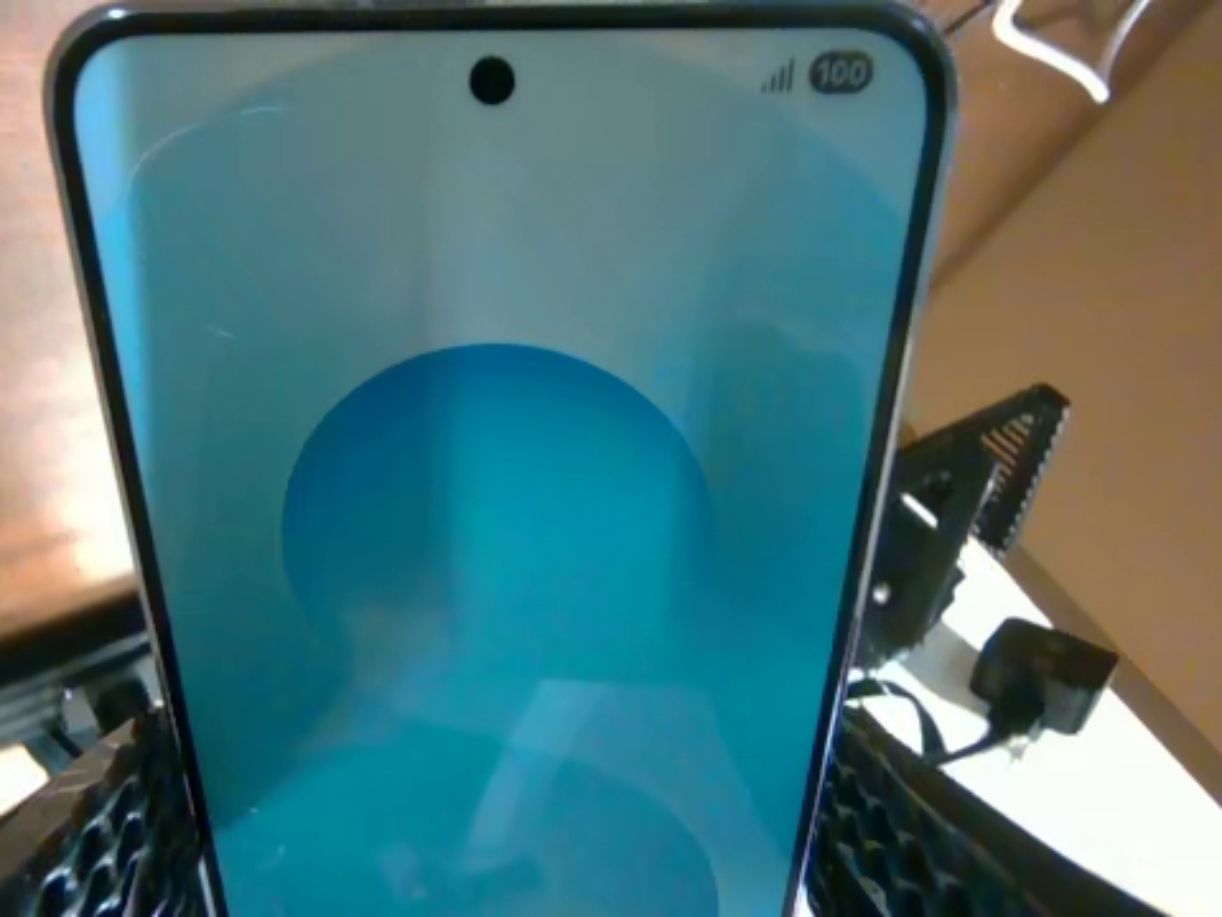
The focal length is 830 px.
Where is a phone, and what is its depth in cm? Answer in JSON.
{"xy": [497, 245], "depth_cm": 7.2}
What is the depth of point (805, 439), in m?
0.077
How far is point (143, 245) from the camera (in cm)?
7.1
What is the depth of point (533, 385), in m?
0.076
